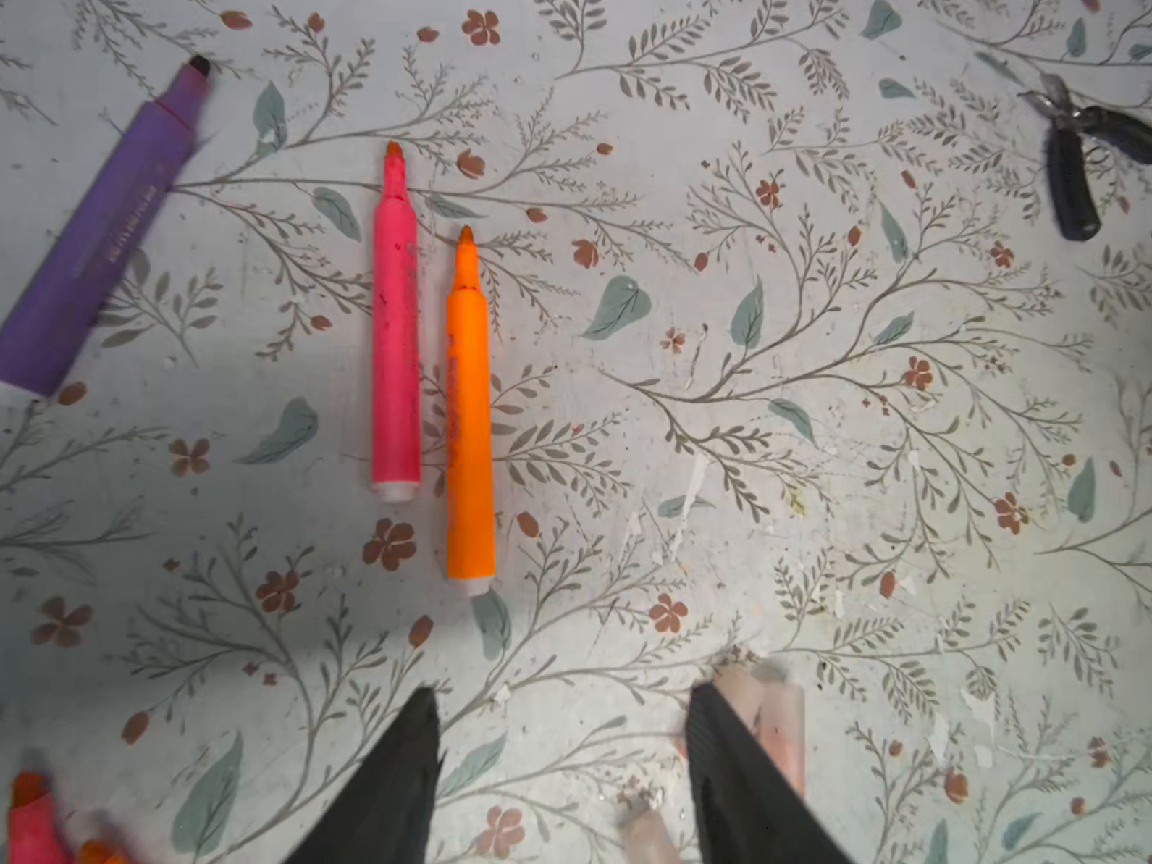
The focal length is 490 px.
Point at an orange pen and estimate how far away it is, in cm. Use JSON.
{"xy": [467, 309], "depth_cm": 17.2}
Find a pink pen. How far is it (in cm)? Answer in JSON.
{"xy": [394, 221], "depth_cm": 17.1}
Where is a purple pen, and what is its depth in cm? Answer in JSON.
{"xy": [37, 342], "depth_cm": 14.3}
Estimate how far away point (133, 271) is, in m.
0.162
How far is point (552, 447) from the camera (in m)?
0.185
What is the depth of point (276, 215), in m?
0.175
